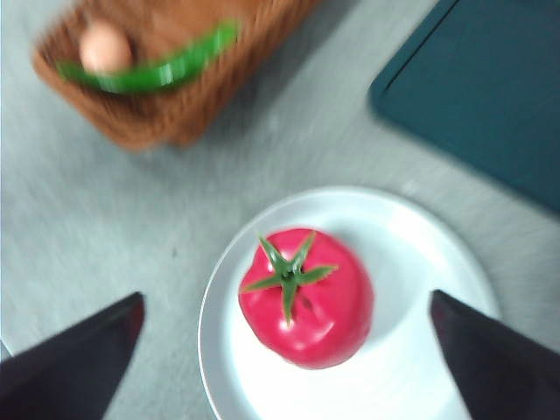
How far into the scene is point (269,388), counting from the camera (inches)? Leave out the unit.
10.2
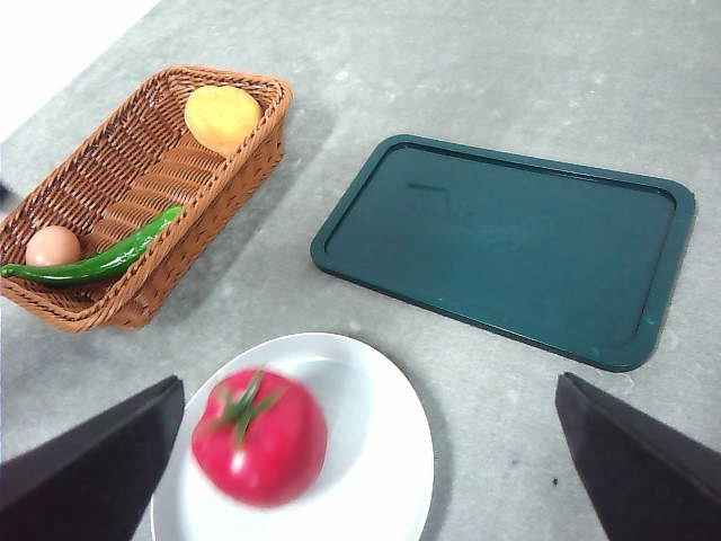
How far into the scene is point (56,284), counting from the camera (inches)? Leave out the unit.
17.2
